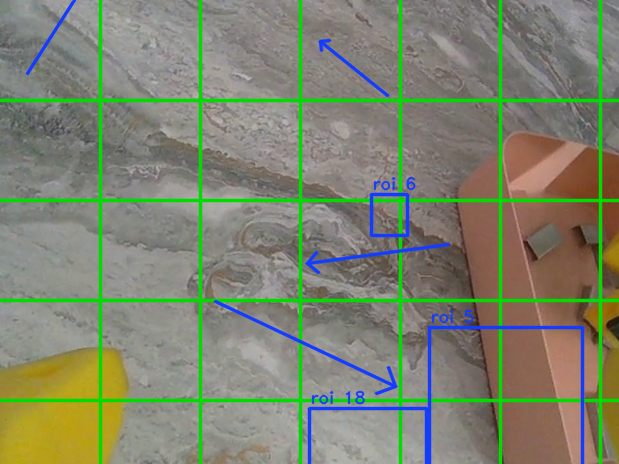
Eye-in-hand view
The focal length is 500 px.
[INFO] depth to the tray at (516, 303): 214mm
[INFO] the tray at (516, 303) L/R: right
